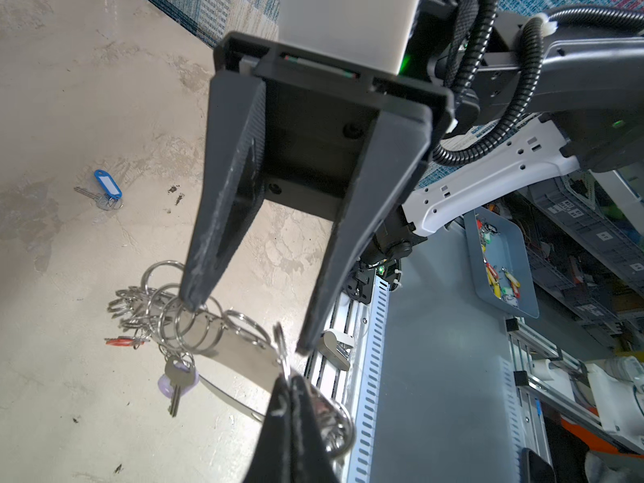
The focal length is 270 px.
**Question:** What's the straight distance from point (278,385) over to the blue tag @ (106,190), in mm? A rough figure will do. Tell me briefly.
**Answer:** The Euclidean distance from point (278,385) to the blue tag @ (106,190) measures 402mm.

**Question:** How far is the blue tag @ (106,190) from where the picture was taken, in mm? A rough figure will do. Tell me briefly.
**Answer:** The z-distance from the camera to the blue tag @ (106,190) is 345mm.

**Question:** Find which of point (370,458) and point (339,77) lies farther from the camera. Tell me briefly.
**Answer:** Of point (370,458) and point (339,77), the one sitting further away is point (370,458).

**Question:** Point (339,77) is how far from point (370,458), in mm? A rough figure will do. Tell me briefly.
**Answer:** The straight-line distance between point (370,458) and point (339,77) is 490mm.

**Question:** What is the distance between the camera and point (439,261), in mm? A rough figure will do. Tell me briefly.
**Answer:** The distance from the camera to point (439,261) is 732mm.

